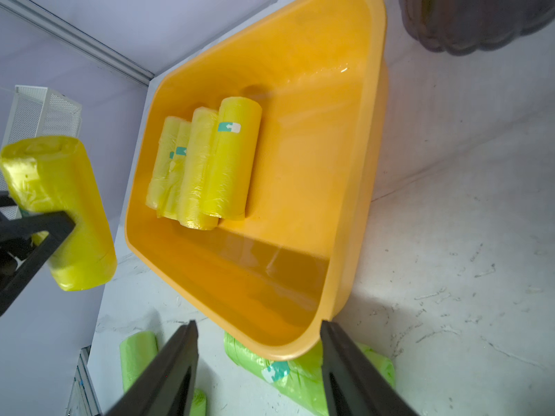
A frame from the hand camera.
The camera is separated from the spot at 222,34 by 42 centimeters.
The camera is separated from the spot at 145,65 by 57 centimeters.
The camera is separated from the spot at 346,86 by 23 centimeters.
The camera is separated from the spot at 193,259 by 30 centimeters.
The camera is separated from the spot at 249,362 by 19 centimeters.
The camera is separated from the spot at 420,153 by 18 centimeters.
